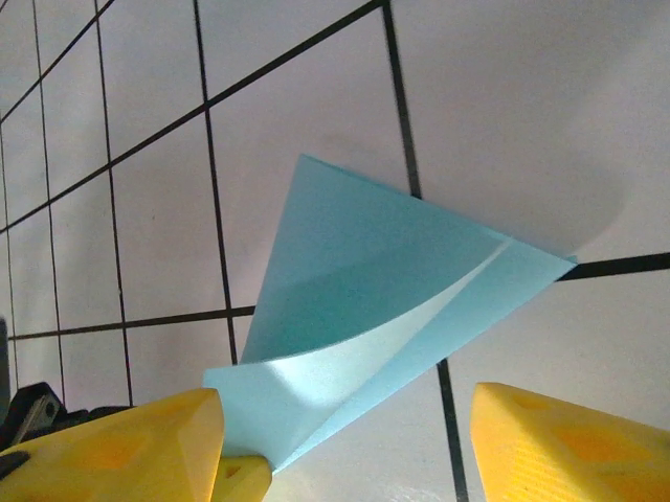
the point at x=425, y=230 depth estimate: 5.2 in
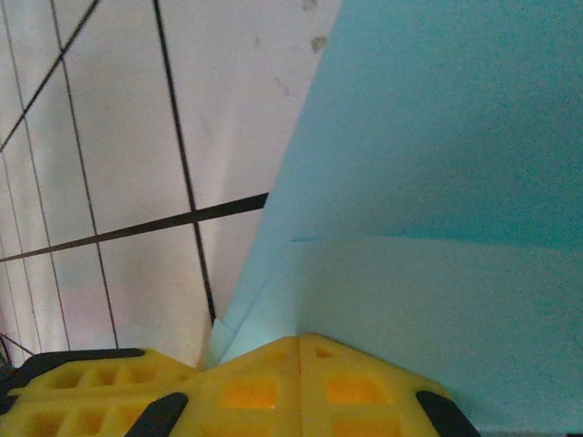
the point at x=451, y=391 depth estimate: 2.6 in
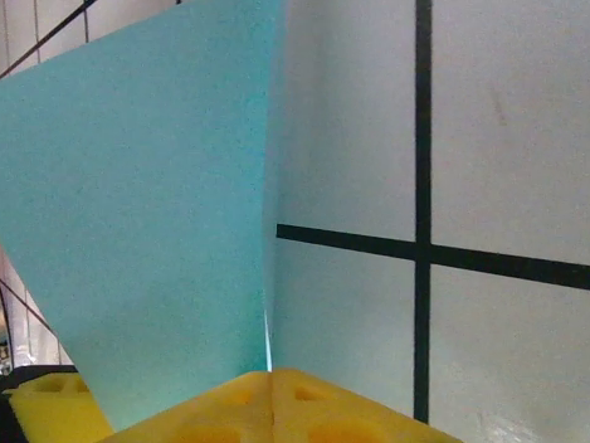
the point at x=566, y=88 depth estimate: 3.2 in
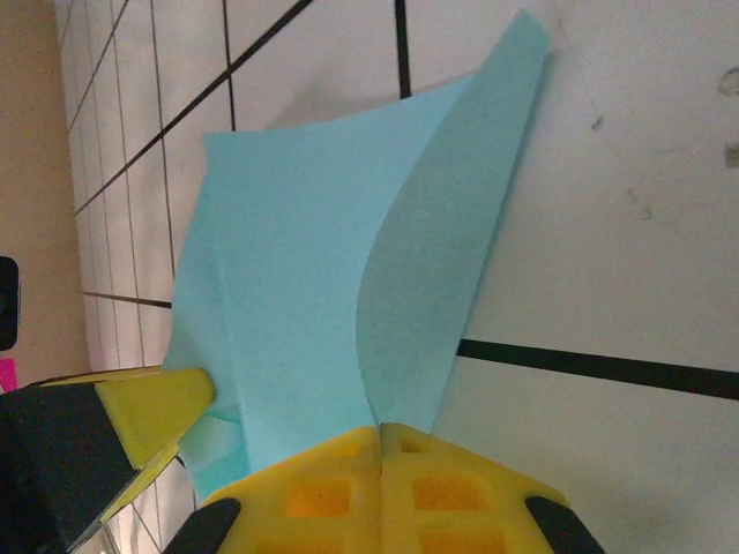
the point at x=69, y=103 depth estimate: 21.1 in
